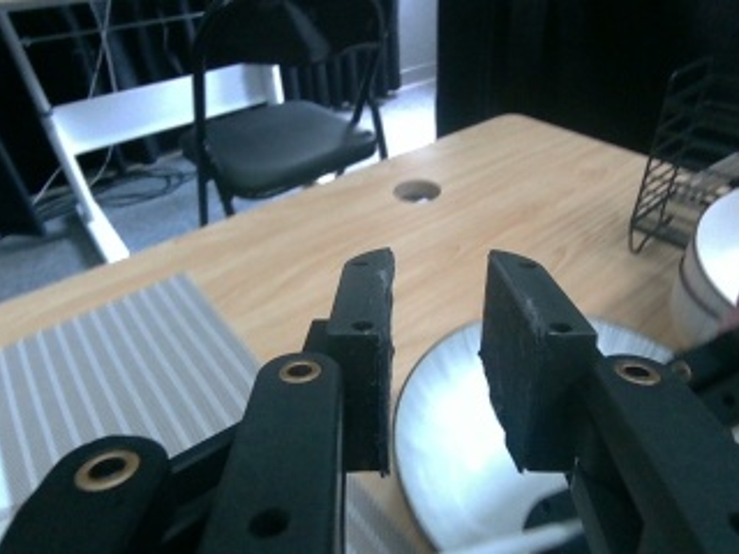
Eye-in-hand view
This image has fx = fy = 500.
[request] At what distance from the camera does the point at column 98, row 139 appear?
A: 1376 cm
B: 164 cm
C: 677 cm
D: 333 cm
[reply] B: 164 cm
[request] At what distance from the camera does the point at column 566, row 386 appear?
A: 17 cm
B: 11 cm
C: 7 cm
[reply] C: 7 cm
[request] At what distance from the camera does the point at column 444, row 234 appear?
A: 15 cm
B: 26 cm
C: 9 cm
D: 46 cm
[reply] D: 46 cm
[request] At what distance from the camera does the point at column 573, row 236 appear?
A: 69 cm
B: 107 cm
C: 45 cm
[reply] C: 45 cm
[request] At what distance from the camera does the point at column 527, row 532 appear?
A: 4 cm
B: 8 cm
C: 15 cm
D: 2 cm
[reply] C: 15 cm
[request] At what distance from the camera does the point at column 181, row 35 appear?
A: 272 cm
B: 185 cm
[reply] B: 185 cm
